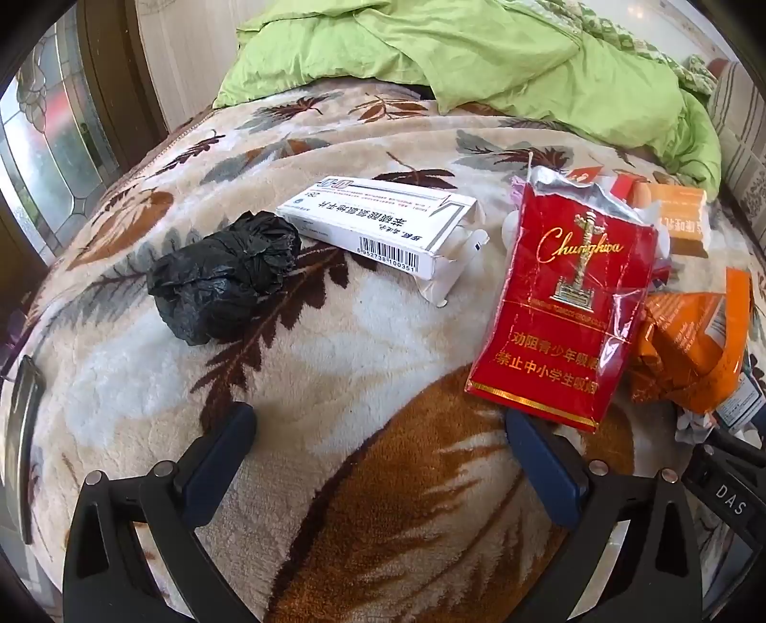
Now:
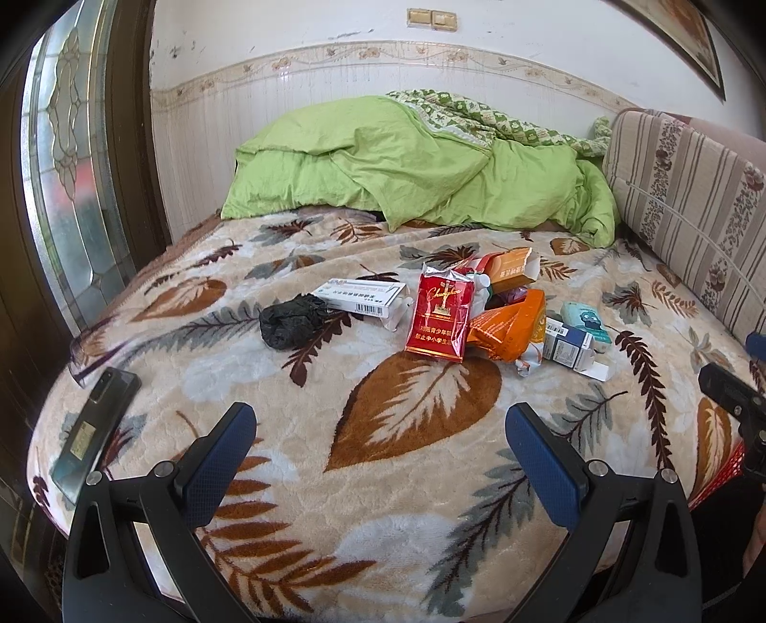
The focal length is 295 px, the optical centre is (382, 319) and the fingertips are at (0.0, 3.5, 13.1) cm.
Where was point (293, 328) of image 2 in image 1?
[198, 310]
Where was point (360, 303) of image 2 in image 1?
[371, 236]
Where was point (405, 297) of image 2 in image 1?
[473, 229]
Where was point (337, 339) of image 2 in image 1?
[310, 320]
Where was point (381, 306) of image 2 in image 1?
[417, 251]
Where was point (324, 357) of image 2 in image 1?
[272, 377]
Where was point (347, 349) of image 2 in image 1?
[328, 355]
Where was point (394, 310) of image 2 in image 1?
[446, 260]
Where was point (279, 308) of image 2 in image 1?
[182, 259]
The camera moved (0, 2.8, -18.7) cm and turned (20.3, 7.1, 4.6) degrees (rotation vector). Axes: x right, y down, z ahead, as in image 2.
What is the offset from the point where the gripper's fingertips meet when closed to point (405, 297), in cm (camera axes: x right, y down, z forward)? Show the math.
In image 1: (473, 229)
Lens distortion: too large to triangulate
Estimated depth ≈ 34.1 cm
Right of the camera = (x - centre x) × depth / focal length = (405 - 382) × 34.1 / 295 = 2.7 cm
Down from the camera = (y - centre y) × depth / focal length = (297 - 319) × 34.1 / 295 = -2.5 cm
From the fingertips = (right, down, depth) - fingertips = (2.7, -2.5, 34.1) - (0.0, 3.5, 13.1) = (2.7, -6.0, 21.0) cm
Between the fingers? no
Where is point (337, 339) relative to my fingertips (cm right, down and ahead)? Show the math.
In image 1: (310, 320)
Lens distortion: small
Corrected for the turn = (310, 320) rotated by (-20.3, -7.1, -4.6) degrees = (267, 440)
Shift in y = 440 - 339 = 101 px
Pixels from centre = 440 - 319 = 121 px
Depth = (focal length × move down - pixels from centre × move ahead) / shift = (295 × 2.8 - 121 × (-18.7)) / 101 = (826 - (-2262.7)) / 101 = 3088.7 / 101 = 30.6 cm
Right of the camera = (x - centre x) × depth / focal length = (337 - 382) × 30.6 / 295 = -4.7 cm
Down from the camera = (y - centre y) × depth / focal length = (339 - 319) × 30.6 / 295 = 2.1 cm
From the fingertips = (right, down, depth) - fingertips = (-4.7, 2.1, 30.6) - (0.0, 3.5, 13.1) = (-4.7, -1.4, 17.5) cm
Between the fingers? no
